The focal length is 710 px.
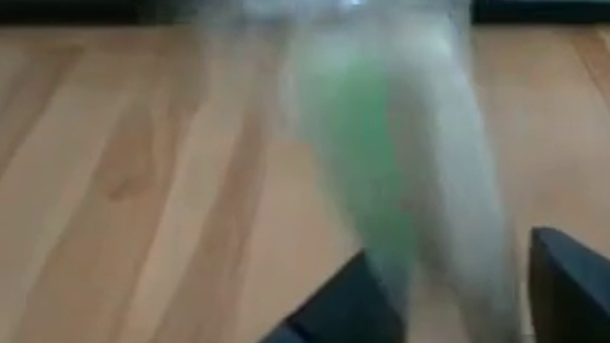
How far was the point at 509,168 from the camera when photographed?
35.6cm

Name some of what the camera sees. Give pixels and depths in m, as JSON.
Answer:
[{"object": "wrapped green toothbrush", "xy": [400, 174], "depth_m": 0.092}]

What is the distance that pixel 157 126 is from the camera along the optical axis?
405 millimetres

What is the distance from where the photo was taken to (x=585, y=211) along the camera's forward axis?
32.5 centimetres

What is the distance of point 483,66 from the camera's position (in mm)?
437

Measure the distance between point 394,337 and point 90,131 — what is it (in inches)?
13.81

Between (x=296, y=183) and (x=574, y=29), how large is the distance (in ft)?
0.812

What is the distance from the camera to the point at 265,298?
11.75 inches

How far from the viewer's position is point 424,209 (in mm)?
93

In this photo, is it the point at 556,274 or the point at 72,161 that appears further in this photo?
the point at 72,161

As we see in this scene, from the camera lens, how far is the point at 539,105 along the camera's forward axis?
0.401 metres

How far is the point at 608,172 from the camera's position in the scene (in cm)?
34.7

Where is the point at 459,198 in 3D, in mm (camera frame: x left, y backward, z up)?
(-21, -92, -4)

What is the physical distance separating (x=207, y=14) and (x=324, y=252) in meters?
0.258

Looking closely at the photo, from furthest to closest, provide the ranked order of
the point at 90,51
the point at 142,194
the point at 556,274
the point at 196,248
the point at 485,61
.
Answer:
the point at 90,51 → the point at 485,61 → the point at 142,194 → the point at 196,248 → the point at 556,274

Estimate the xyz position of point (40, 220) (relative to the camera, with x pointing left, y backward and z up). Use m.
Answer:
(0.120, -0.348, -0.022)

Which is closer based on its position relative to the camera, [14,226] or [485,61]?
[14,226]

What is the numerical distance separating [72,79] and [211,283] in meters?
0.203
